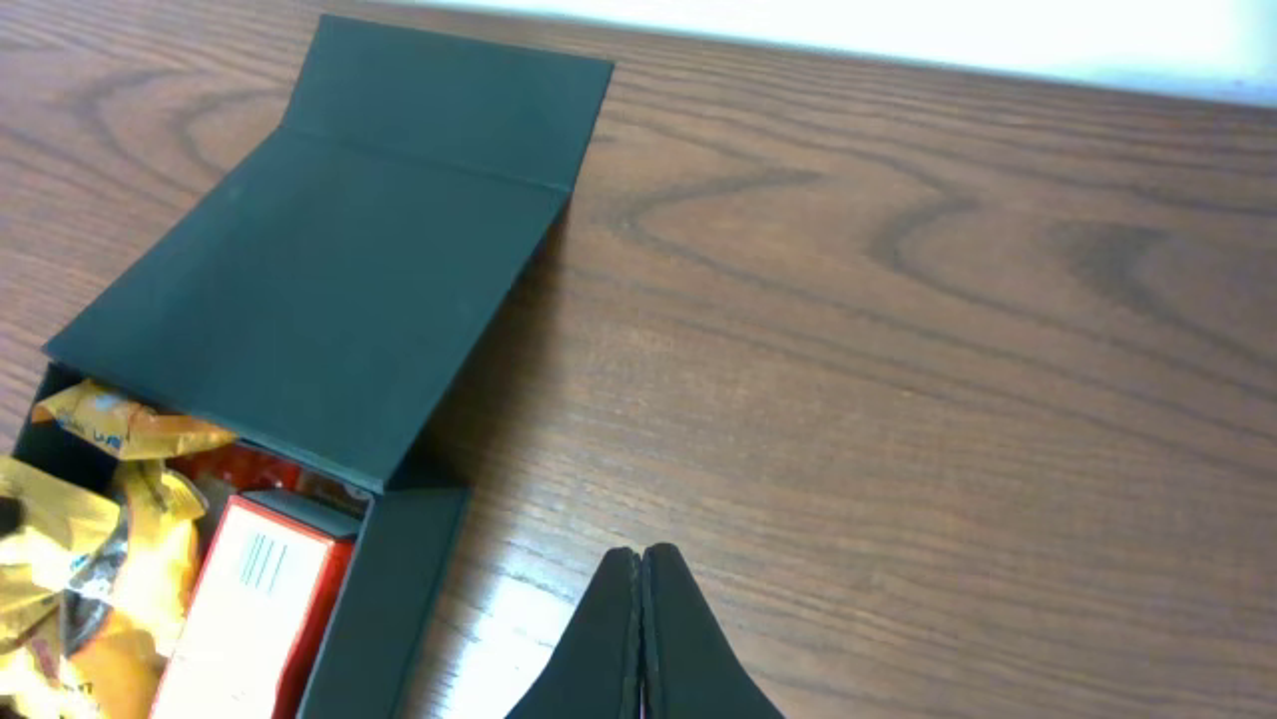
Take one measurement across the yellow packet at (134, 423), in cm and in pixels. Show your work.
True size: about 2.5 cm
Edges: (122, 457), (141, 404)
Size in the image = sqrt((141 - 122)^2 + (457 - 404)^2) = 56 px
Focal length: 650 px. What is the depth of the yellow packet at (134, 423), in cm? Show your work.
Distance = focal length * true size / size in the image = 650 * 2.5 / 56 = 29.0 cm
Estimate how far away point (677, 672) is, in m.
0.06
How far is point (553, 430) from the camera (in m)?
0.33
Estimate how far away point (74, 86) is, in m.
0.45
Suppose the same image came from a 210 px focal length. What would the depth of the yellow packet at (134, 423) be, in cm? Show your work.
Distance = focal length * true size / size in the image = 210 * 2.5 / 56 = 9.4 cm
